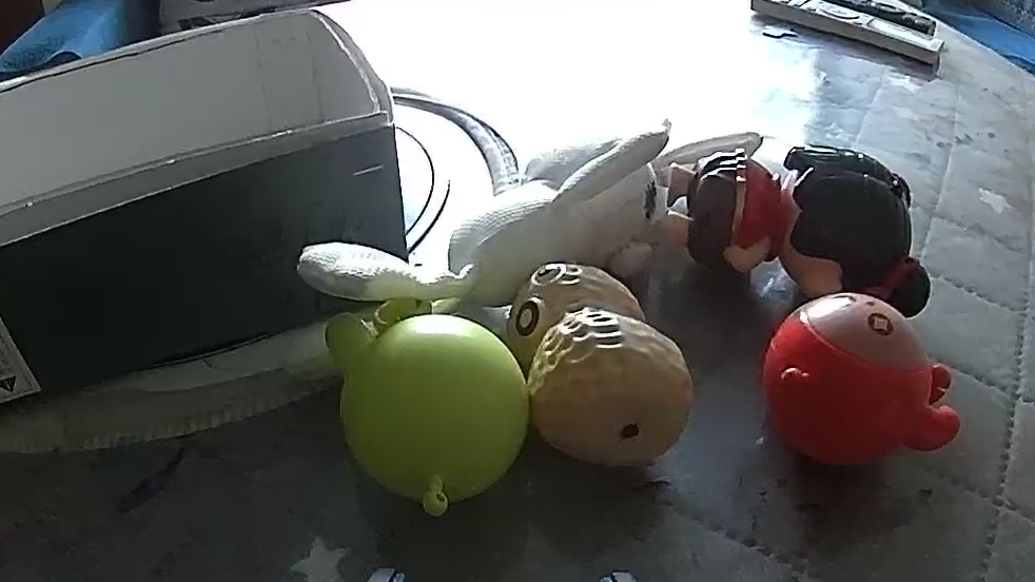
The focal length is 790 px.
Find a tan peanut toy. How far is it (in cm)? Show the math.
Pixel: (607, 382)
Endpoints: (529, 367), (690, 413)
Size in the image = sqrt((690 - 529)^2 + (413 - 367)^2) = 167 px
Real size: about 4.5 cm
Distance from the camera = focal length * real size / size in the image = 790 * 4.5 / 167 = 21.3 cm
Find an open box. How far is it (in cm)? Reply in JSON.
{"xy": [80, 250], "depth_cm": 21.9}
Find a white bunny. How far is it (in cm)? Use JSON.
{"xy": [554, 218], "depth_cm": 24.4}
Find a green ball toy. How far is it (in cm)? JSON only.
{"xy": [433, 403], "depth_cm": 19.0}
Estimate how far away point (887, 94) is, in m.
0.439
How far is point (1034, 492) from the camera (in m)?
0.208
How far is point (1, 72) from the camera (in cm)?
105.8
